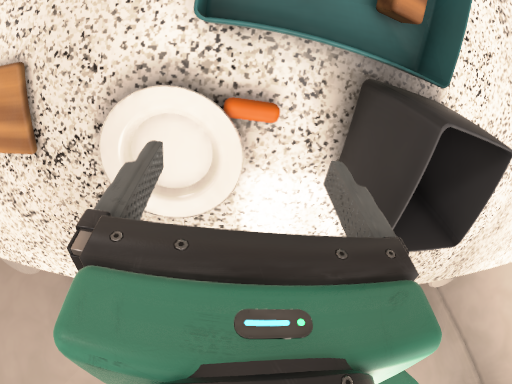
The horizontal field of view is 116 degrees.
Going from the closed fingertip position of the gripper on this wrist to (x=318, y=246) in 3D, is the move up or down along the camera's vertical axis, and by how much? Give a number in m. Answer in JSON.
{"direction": "down", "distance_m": 0.037}

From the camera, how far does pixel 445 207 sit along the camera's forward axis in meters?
0.25

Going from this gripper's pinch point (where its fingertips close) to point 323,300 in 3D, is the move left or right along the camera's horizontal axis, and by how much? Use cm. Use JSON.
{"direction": "right", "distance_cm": 2.3}

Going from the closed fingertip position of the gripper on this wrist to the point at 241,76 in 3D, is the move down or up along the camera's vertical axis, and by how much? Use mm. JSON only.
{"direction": "up", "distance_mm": 94}

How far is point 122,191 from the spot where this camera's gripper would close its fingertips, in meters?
0.08

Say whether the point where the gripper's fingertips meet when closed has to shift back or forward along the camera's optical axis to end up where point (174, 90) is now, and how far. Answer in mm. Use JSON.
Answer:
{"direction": "forward", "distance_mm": 46}

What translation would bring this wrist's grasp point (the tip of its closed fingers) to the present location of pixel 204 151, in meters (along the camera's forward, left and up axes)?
(0.104, 0.050, 0.025)

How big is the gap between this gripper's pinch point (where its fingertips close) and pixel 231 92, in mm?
111

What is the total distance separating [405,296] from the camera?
6.4 cm

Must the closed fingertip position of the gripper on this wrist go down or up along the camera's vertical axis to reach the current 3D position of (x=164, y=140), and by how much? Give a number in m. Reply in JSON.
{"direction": "up", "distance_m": 0.036}

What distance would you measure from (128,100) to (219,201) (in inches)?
5.89

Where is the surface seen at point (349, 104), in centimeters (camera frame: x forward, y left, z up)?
(25.4, -10.3, 9.6)

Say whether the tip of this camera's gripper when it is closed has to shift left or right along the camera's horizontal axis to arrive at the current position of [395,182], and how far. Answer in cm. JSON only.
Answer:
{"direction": "right", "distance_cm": 12.0}

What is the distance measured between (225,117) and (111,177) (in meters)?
0.15

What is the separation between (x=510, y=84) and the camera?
0.23 m

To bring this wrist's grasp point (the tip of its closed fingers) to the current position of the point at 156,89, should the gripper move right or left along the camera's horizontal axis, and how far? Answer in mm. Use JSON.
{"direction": "left", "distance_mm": 86}

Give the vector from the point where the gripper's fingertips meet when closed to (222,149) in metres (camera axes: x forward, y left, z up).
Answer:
(0.091, 0.029, 0.024)

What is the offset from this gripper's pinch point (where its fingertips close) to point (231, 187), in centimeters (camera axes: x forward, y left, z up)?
(11.6, 2.2, -1.4)

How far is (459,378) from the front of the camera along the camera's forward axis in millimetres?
1219

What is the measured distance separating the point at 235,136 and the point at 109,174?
151 millimetres
